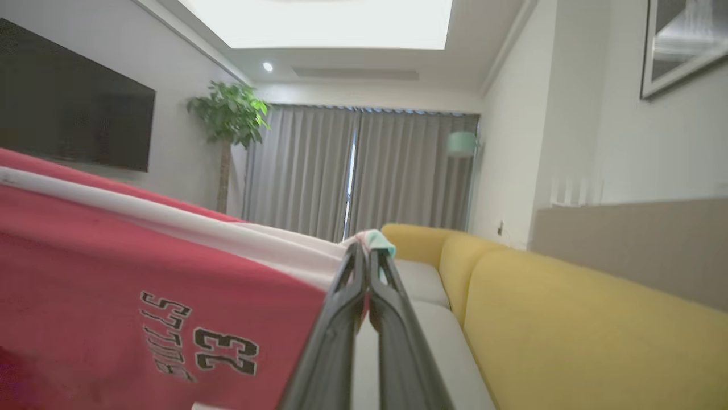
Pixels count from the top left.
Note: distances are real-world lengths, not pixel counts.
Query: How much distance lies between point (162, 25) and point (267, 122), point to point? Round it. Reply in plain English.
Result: My estimate is 5 feet.
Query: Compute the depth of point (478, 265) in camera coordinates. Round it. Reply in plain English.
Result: Roughly 4 feet from the viewpoint.
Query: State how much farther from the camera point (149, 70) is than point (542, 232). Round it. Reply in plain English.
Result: Just about 3 feet.
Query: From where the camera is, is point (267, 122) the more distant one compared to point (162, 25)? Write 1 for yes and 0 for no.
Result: 1
